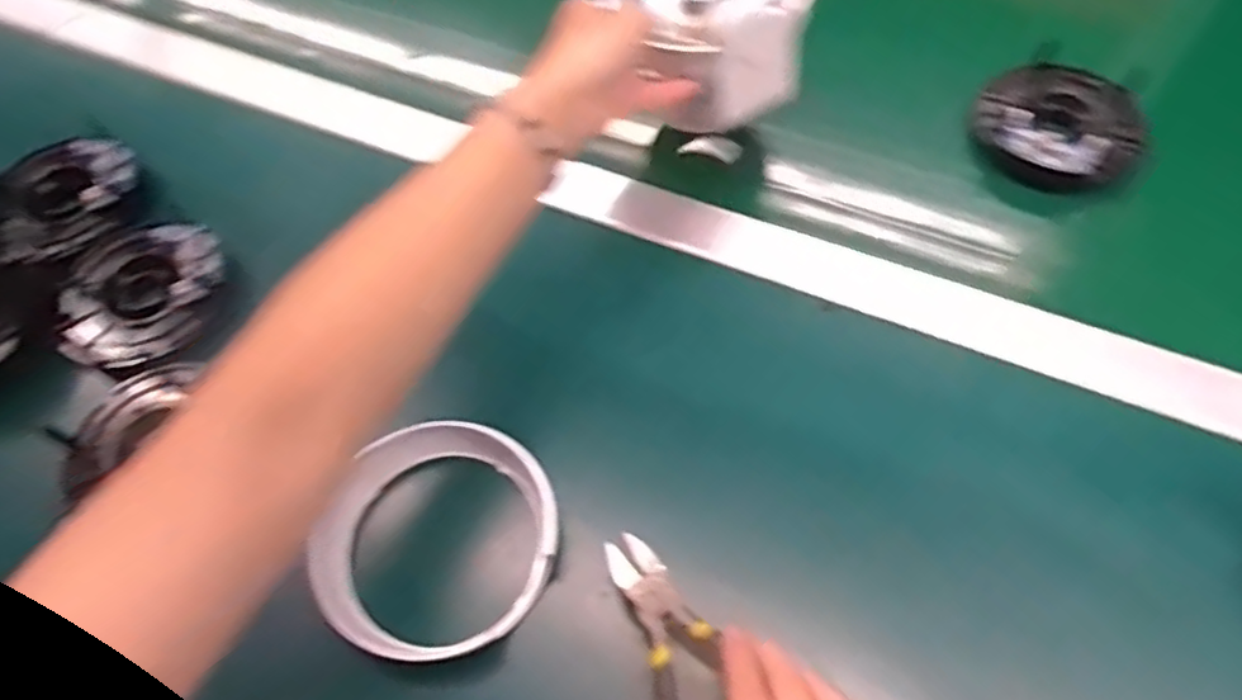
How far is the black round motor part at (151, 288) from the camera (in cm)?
51.4
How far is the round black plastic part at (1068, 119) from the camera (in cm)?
54.9
